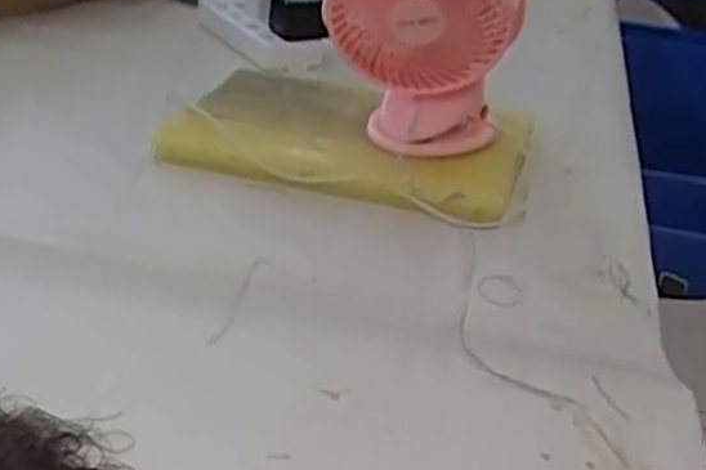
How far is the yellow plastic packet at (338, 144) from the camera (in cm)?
74.1
